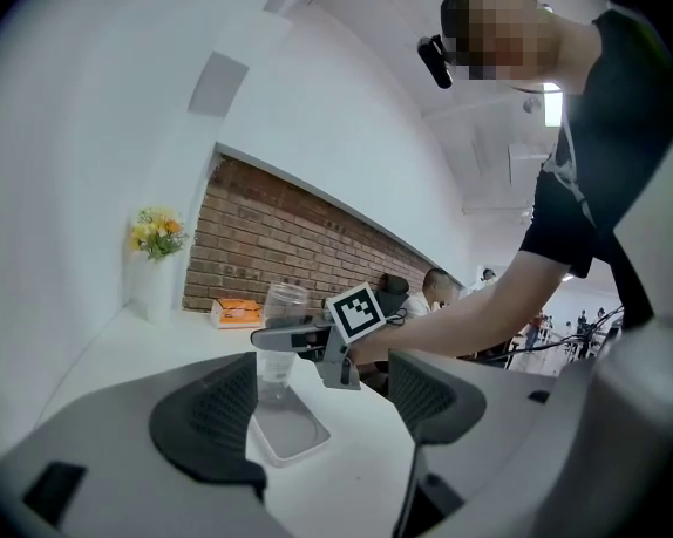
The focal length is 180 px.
Q1. If I'm looking through this camera, how far away is pixel <405, 181>? In m, please.
A1. 1.44

Q2. Give the pixel coordinates of the cup.
A2. <287, 304>

Q3. Could you tell me how far apart pixel <354, 421> and pixel <420, 152> really are? In m, please.
A3. 2.22

